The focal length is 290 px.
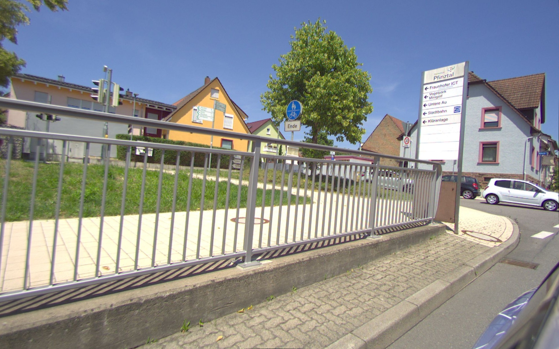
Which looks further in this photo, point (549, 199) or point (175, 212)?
point (549, 199)

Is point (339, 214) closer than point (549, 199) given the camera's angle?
Yes

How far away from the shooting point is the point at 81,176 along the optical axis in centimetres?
721

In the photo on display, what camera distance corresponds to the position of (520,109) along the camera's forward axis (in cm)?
2250

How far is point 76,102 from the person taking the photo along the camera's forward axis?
26.4 m

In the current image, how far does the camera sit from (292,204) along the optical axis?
8.31m

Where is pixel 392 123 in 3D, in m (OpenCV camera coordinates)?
(16.62, -6.58, 41.00)

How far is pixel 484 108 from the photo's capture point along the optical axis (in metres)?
24.3

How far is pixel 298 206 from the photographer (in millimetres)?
7689

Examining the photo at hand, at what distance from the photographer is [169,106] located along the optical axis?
30.2 metres

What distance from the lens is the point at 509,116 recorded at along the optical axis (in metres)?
23.1

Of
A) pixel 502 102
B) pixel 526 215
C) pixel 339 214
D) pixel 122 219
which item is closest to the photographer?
pixel 122 219

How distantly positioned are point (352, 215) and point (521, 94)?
27116mm

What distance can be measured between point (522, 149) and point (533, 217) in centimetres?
1482

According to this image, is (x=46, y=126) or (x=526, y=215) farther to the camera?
(x=46, y=126)

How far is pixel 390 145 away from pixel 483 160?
17163mm

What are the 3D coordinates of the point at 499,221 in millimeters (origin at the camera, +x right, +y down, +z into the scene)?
(6710, 1462, 8672)

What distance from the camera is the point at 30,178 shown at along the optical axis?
246 inches

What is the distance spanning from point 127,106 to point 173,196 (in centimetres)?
2585

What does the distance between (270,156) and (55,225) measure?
11.6 ft

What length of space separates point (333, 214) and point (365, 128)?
26.5 feet

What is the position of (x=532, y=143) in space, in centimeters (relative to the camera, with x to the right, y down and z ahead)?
(1945, -201, 2193)

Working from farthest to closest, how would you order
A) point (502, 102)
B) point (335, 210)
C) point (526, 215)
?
point (502, 102) > point (526, 215) > point (335, 210)
